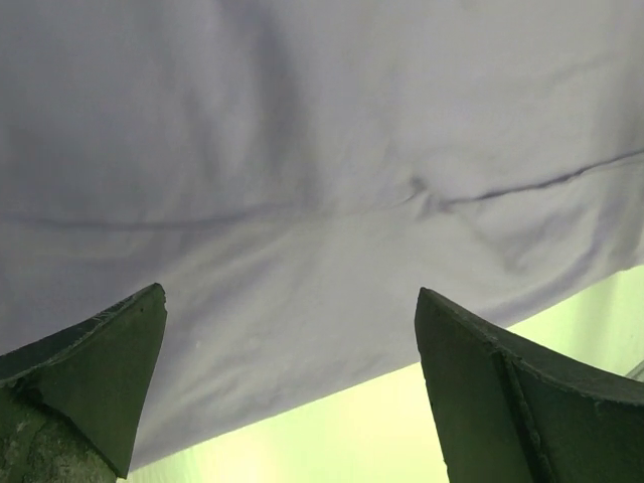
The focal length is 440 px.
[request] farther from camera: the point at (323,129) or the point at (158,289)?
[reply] The point at (323,129)
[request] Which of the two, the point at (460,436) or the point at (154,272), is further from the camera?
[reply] The point at (154,272)
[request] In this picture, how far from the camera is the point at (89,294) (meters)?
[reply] Around 0.162 m
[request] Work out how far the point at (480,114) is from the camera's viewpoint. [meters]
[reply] Around 0.281 m
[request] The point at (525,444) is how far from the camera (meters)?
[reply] Around 0.081 m
